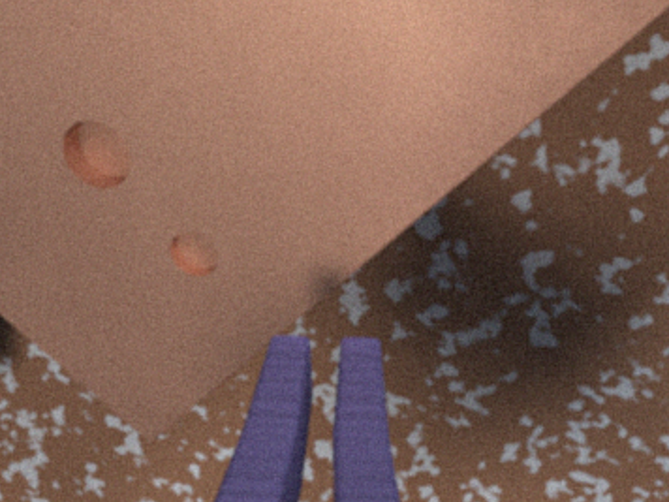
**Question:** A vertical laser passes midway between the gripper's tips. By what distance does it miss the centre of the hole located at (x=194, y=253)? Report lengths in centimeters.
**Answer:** 4

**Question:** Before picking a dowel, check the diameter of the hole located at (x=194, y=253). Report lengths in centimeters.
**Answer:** 1

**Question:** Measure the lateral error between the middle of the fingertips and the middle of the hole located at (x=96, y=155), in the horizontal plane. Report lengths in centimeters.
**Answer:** 6

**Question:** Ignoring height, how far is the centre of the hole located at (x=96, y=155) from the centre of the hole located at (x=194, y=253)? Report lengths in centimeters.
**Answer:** 3

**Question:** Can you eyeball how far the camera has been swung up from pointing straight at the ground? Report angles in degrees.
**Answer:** 33

